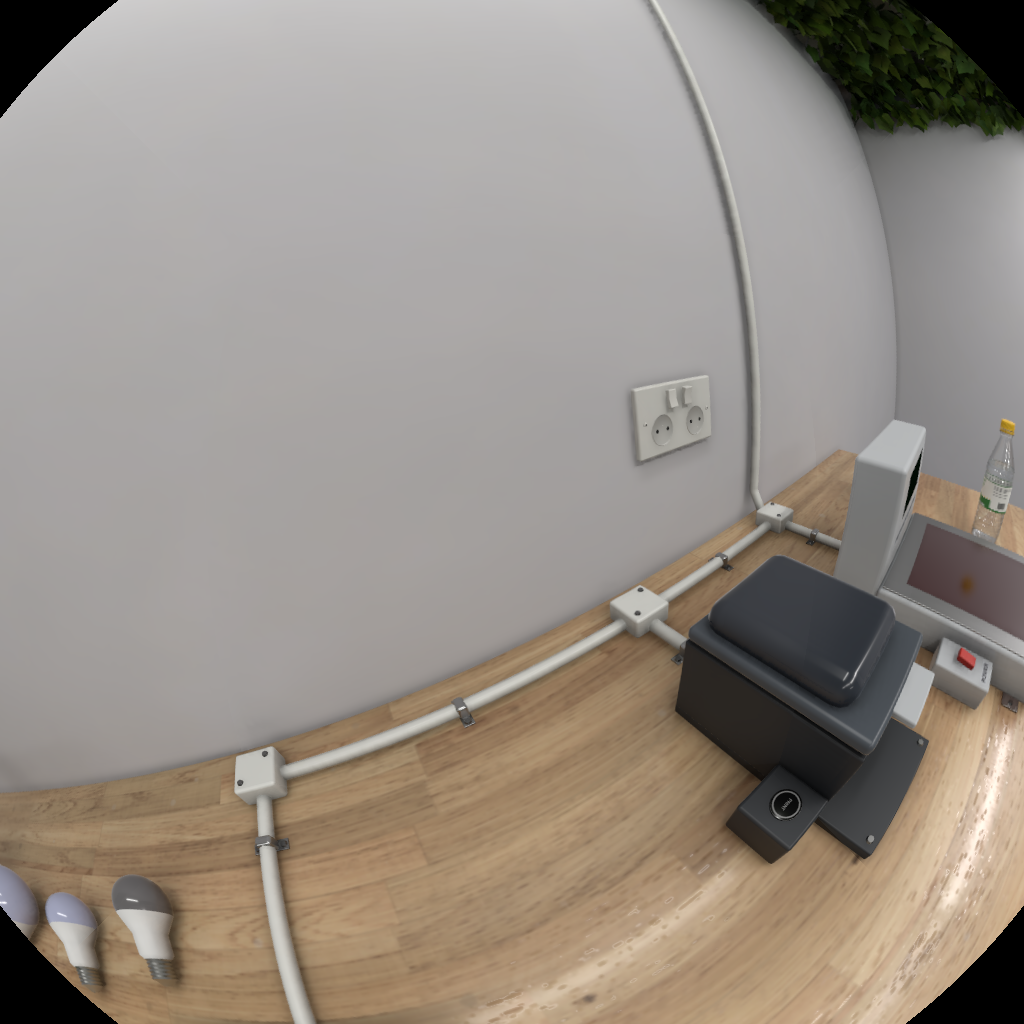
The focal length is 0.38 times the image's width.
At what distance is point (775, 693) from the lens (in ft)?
0.64

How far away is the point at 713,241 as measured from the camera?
40.5 cm

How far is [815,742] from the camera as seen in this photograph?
165mm

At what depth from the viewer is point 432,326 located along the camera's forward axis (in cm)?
29.7

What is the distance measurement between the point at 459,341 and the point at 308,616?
28.3 cm

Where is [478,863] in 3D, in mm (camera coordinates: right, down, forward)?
(-25, 265, 208)

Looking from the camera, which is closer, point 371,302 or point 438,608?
point 371,302

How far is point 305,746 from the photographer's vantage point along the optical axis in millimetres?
324

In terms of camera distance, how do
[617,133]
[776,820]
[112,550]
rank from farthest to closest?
[617,133]
[112,550]
[776,820]

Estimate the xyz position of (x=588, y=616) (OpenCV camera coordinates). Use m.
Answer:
(0.095, 0.129, 0.463)

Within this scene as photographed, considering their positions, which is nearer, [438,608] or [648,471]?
[438,608]

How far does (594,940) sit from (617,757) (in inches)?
6.40

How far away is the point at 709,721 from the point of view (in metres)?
0.26

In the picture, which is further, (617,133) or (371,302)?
(617,133)

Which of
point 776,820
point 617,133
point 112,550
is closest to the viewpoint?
point 776,820

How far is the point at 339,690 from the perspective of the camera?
1.158 feet

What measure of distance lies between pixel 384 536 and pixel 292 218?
0.949 feet

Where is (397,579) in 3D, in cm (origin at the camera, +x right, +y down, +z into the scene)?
(-10.7, 6.3, 35.0)

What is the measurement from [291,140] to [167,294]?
0.17 meters

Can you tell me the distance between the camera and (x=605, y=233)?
336 mm

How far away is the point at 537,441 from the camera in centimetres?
37.5

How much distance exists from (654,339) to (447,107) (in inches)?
13.55

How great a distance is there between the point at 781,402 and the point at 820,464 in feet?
1.00
